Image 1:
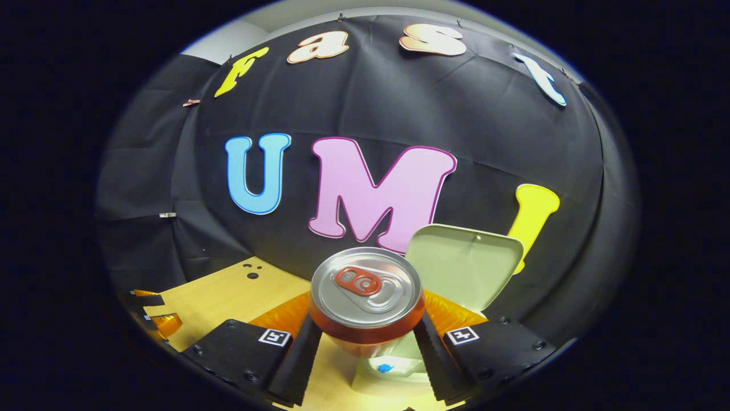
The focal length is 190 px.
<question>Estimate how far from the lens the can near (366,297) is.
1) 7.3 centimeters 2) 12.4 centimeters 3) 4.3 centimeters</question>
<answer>1) 7.3 centimeters</answer>
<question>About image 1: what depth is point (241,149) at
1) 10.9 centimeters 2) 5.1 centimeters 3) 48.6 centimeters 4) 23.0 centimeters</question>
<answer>3) 48.6 centimeters</answer>
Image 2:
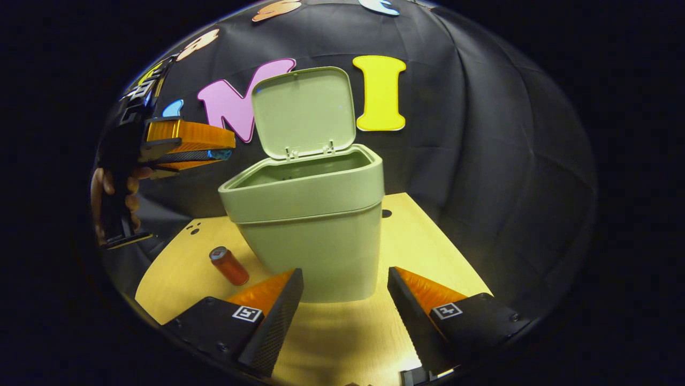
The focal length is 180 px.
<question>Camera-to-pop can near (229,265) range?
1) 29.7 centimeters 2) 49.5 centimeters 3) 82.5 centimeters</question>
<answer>1) 29.7 centimeters</answer>
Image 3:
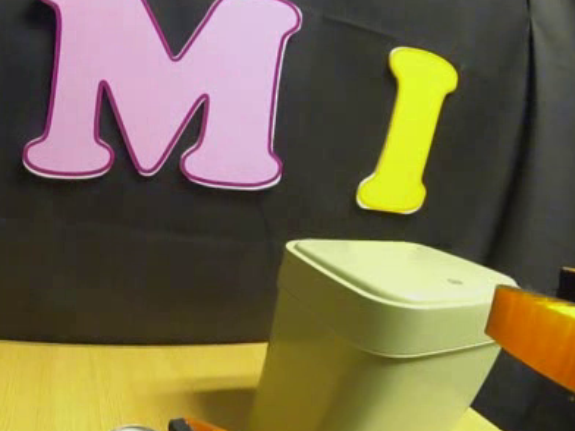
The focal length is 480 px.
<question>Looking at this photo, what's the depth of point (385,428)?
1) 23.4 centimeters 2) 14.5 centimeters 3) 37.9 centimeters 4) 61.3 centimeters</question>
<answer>3) 37.9 centimeters</answer>
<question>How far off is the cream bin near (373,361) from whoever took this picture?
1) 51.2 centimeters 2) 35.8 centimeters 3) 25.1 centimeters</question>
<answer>2) 35.8 centimeters</answer>
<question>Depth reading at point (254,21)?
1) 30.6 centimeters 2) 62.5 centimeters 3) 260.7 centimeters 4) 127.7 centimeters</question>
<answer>2) 62.5 centimeters</answer>
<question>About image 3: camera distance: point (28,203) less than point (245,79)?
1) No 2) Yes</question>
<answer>2) Yes</answer>
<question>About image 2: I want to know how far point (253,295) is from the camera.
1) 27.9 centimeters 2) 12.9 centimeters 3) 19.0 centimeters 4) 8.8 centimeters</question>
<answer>4) 8.8 centimeters</answer>
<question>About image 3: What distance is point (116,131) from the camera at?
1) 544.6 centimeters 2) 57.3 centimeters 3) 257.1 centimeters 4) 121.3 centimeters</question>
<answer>2) 57.3 centimeters</answer>
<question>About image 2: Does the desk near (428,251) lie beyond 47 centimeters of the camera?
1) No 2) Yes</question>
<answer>1) No</answer>
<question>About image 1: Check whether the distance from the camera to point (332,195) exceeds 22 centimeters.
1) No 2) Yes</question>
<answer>2) Yes</answer>
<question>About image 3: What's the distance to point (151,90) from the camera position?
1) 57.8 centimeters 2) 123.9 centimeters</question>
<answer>1) 57.8 centimeters</answer>
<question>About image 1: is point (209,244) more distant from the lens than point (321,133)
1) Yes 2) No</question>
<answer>1) Yes</answer>
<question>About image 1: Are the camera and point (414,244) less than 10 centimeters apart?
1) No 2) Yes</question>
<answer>1) No</answer>
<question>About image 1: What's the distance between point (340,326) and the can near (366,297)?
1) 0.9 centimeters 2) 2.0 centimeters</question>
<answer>2) 2.0 centimeters</answer>
